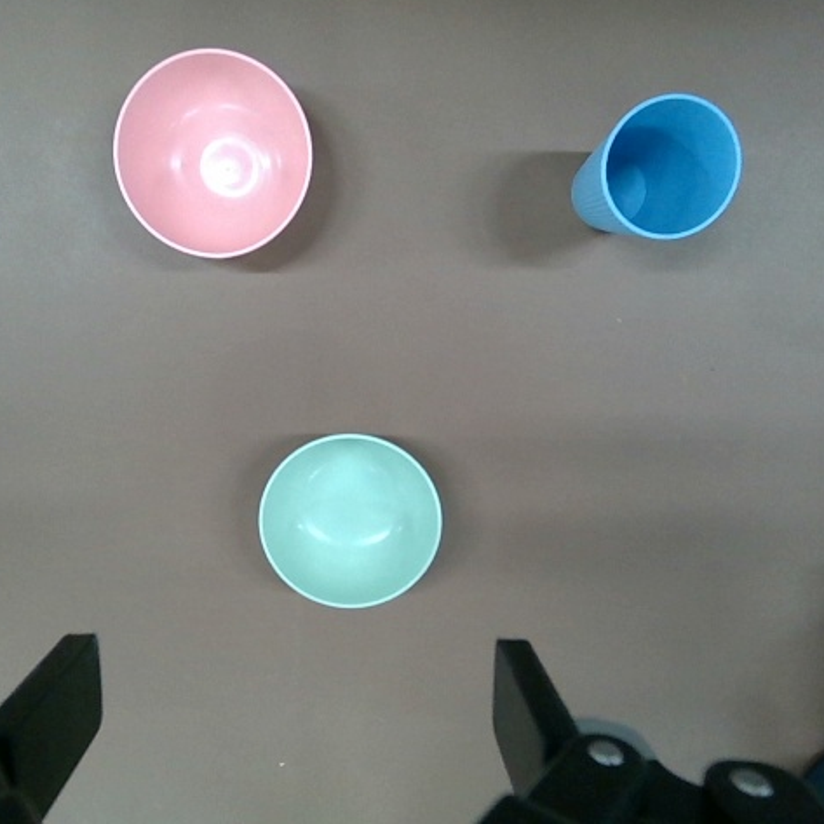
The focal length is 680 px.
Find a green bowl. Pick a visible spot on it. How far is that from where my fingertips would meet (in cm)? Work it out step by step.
Where the fingertips would meet: at (303, 654), depth ≈ 16.4 cm
Green bowl: at (349, 511), depth ≈ 54.9 cm
Forward = object depth − fingertip depth = 54.9 − 16.4 = 38.5 cm
Right of the fingertips ≈ 1.2 cm
Down from the fingertips ≈ 2.4 cm
Total distance = √(forward² + right² + down²) = √(38.5² + 1.2² + 2.4²) = 38.6 cm
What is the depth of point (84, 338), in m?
0.534
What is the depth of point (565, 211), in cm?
50.6
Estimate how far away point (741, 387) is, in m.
0.525
